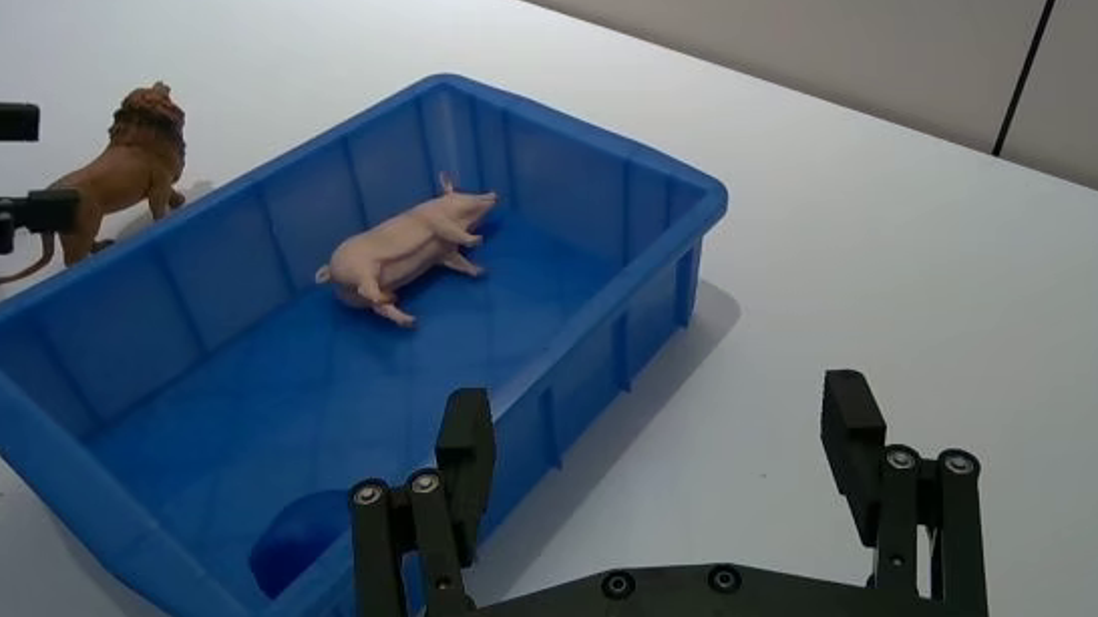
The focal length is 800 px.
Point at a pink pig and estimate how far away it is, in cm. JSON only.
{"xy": [377, 262], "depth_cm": 35.8}
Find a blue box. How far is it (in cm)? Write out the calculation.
Position in the image: (188, 388)
Opposite edges: (103, 562), (548, 109)
Size in the image = sqrt((548 - 103)**2 + (562 - 109)**2) = 635 px
Physical size ~ 24.7 cm
Depth = focal length * physical size / size in the image = 800 * 24.7 / 635 = 31.1 cm
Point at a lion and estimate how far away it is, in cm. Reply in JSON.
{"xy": [139, 167], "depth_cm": 39.0}
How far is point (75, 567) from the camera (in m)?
0.277
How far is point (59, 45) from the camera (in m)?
0.580
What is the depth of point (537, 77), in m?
0.555
